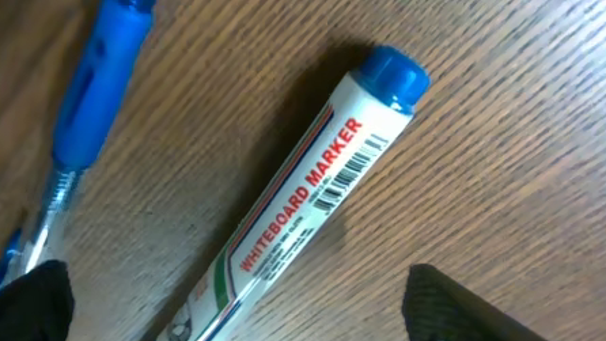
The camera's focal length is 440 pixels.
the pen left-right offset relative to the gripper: left: 31 mm
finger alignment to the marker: right: 13 mm, up: 14 mm
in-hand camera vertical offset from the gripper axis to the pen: up: 36 mm
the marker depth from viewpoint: 95 mm
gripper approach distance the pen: 17 mm
